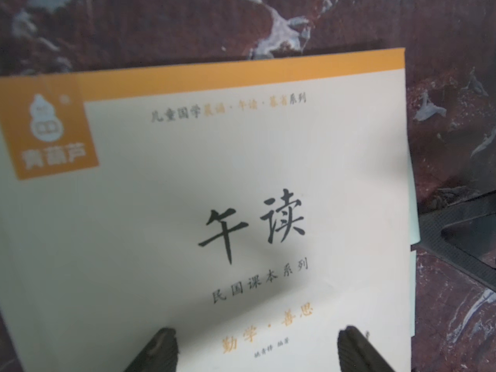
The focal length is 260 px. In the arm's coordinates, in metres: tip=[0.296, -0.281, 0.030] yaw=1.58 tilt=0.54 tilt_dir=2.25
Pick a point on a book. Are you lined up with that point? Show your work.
Book: at (193, 198)
Going straight down, the gripper lands at: (242, 315)
Error right in the image ≈ -0.019 m
Error up in the image ≈ 0.047 m
Image right, in the arm's axes = (cos(yaw), sin(yaw)) = (cos(1.58), sin(1.58)) = (-0.009, 1.000)
Image up, in the arm's axes = (-sin(yaw), cos(yaw)) = (-1.000, -0.009)
Move = error right · image right + error up · image up = -0.019 · (-0.009, 1.000) + 0.047 · (-1.000, -0.009) = (-0.047, -0.019) m
Goal = tip + move = (0.296, -0.281) + (-0.047, -0.019) = (0.249, -0.300) m
Distance to move = √((-0.047)² + (-0.019)²) = 0.051 m
Lined up (within 0.02 m)? 0.051 ≥ 0.02, so no
